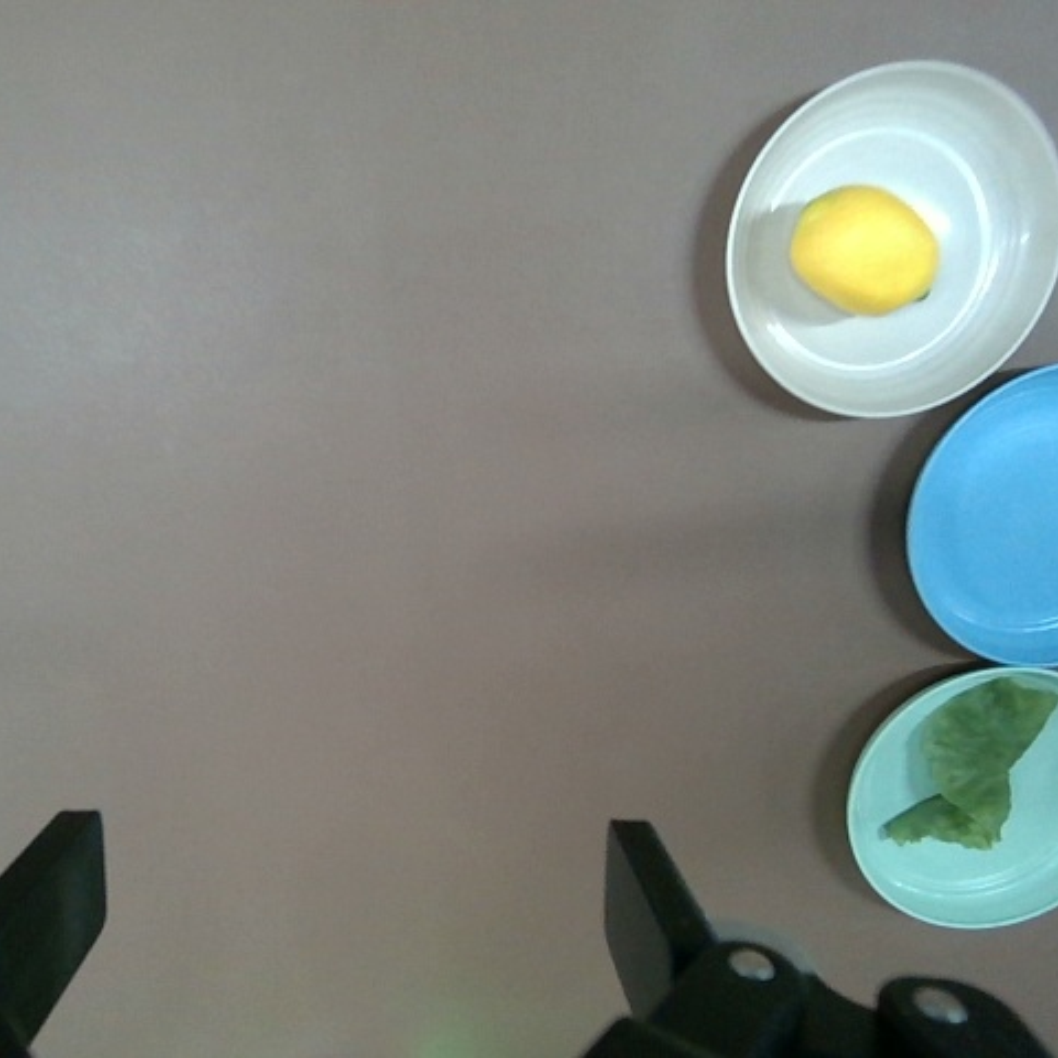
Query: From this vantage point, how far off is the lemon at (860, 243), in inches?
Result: approximately 18.1 in
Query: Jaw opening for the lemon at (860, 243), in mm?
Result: approximately 80 mm
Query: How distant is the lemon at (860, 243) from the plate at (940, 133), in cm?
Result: approximately 10.7 cm
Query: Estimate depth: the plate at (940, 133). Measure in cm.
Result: approximately 49.4 cm
